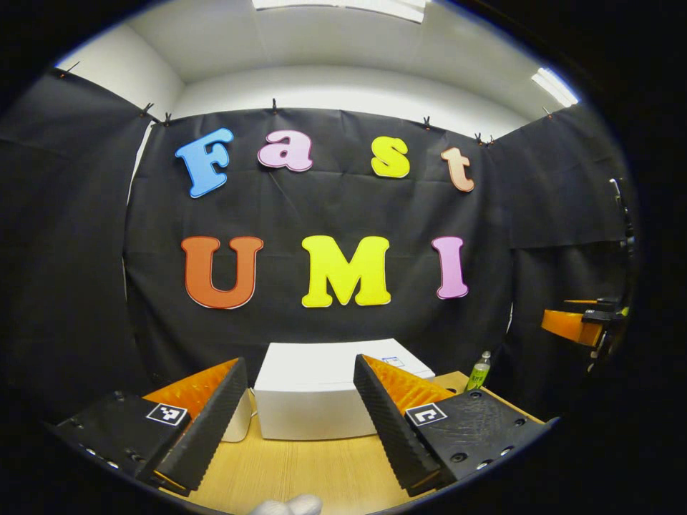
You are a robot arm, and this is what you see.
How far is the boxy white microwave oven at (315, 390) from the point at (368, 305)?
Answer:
0.50 metres
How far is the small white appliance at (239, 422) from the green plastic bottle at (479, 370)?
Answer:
0.72 metres
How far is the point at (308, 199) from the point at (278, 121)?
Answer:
0.46 metres
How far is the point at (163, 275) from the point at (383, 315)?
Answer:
0.85 metres
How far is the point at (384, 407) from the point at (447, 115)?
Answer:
1.64 metres
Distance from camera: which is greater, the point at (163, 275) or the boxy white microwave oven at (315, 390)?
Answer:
the point at (163, 275)
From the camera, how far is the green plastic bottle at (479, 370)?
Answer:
0.55 metres
